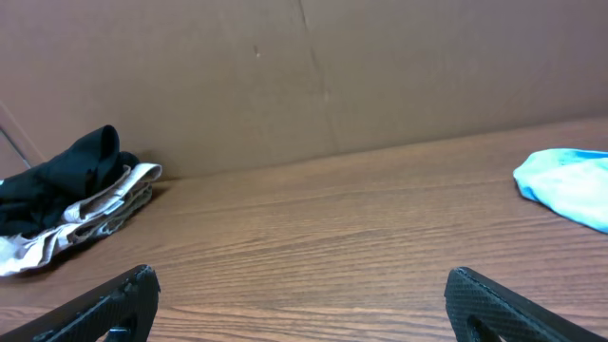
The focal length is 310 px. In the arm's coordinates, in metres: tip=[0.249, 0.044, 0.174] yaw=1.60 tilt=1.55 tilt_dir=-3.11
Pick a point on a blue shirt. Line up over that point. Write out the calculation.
Blue shirt: pixel (570, 184)
Spot straight below the gripper: below the image
Error right in the image ≈ 0.276 m
Error up in the image ≈ 0.243 m
Image right, in the arm's axes = (cos(yaw), sin(yaw)) = (cos(1.60), sin(1.60)) = (-0.029, 1.000)
Image up, in the arm's axes = (-sin(yaw), cos(yaw)) = (-1.000, -0.029)
Move = error right × image right + error up × image up = 0.276 × (-0.029, 1.000) + 0.243 × (-1.000, -0.029) = (-0.251, 0.269) m
Goal = tip + move = (0.249, 0.044) + (-0.251, 0.269) = (-0.002, 0.313) m
Distance to move = √((-0.251)² + 0.269²) = 0.368 m
Lined up before moving (within 0.02 m)? 0.368 ≥ 0.02, so no
